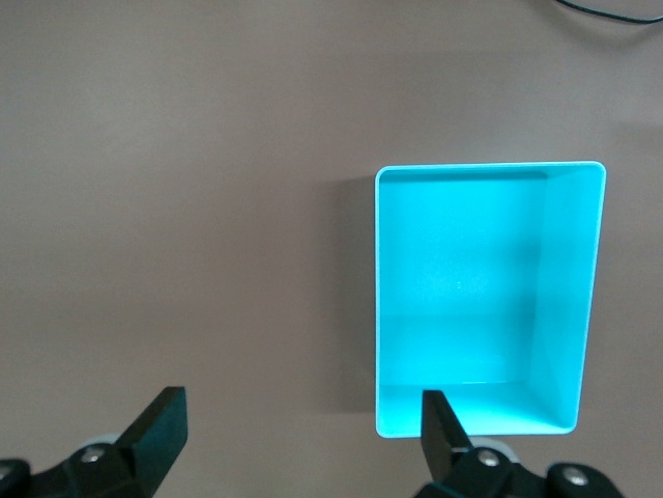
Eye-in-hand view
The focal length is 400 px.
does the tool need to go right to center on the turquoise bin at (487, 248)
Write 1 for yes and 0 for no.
1
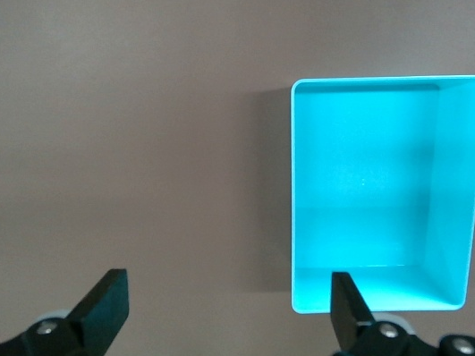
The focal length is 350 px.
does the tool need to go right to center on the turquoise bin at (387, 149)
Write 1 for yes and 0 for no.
1
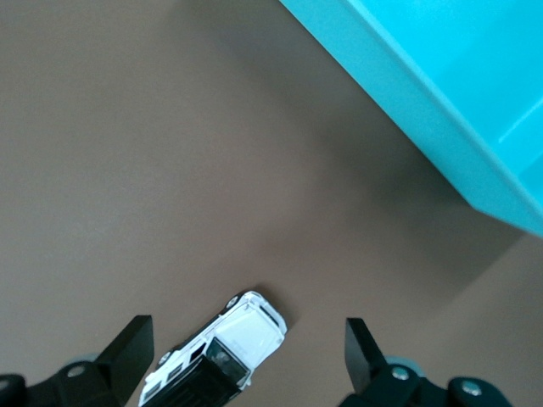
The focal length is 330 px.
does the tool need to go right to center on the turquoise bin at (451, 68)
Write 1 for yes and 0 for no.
1
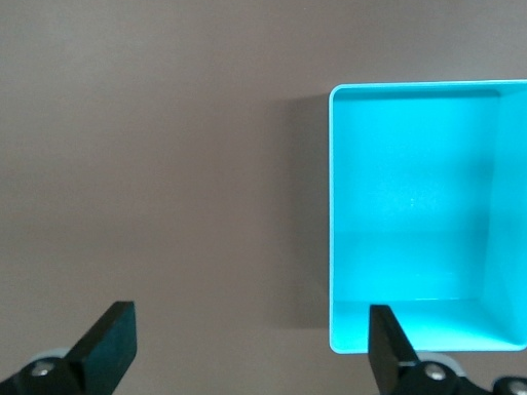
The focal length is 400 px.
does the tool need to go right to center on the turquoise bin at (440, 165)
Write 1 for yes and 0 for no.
1
